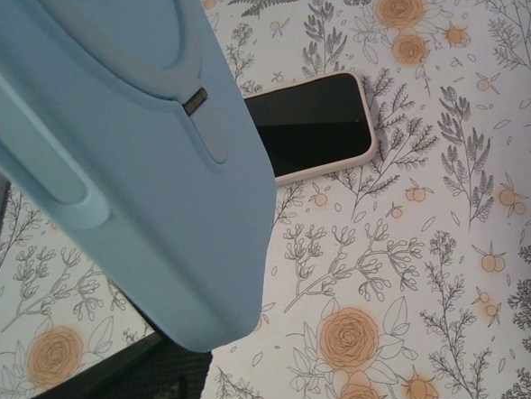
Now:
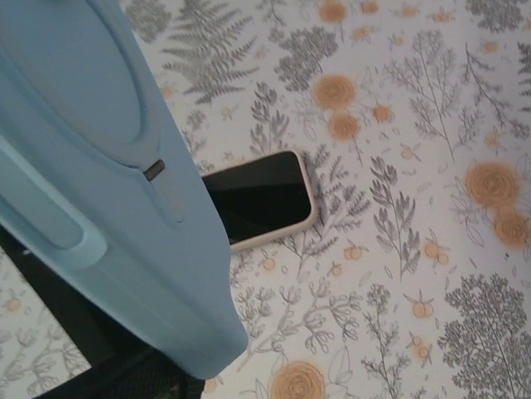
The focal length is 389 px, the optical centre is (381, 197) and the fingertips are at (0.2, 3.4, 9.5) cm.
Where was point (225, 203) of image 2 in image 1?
[272, 130]
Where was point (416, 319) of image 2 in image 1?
[484, 273]
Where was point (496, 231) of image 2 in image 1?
out of view
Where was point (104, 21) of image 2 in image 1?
out of view
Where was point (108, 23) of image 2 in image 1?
out of view
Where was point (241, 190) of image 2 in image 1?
[290, 115]
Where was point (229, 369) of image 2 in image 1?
[275, 310]
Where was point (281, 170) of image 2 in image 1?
[337, 94]
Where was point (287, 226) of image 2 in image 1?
[342, 159]
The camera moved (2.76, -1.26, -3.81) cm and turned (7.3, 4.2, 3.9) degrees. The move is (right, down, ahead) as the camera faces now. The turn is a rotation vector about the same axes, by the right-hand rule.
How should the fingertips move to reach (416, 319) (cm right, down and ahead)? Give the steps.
In image 1: (484, 273)
Lens distortion: small
Without the rotation = (484, 273) rotated by (-7.3, -4.2, -3.9) degrees = (463, 318)
Disparity in x = 463 - 416 = 47 px
Pixels from centre = 463 - 381 = 82 px
Depth = (focal length * move right - pixels from centre * move ahead) / disparity = (389 * 2.76 - 82 * (-3.81)) / 47 = (1073.64 - (-312.42)) / 47 = 1386.06 / 47 = 29.5 cm
Right of the camera = (x - centre x) * depth / focal length = (416 - 381) * 29.5 / 389 = 2.7 cm
Down from the camera = (y - centre y) * depth / focal length = (319 - 197) * 29.5 / 389 = 9.3 cm
Offset = (right, down, depth) - fingertips = (2.7, 9.3, 29.5) - (0.2, 3.4, 9.5) = (2.5, 5.9, 20.0) cm
Between the fingers? no
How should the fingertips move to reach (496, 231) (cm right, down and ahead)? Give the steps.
In image 1: out of view, so can't triangulate
Depth by eye: about 31.3 cm
Right of the camera = (x - centre x) * depth / focal length = (496 - 381) * 31.3 / 389 = 9.3 cm
Down from the camera = (y - centre y) * depth / focal length = (231 - 197) * 31.3 / 389 = 2.7 cm
Offset = (right, down, depth) - fingertips = (9.3, 2.7, 31.3) - (0.2, 3.4, 9.5) = (9.1, -0.7, 21.8) cm
Between the fingers? no
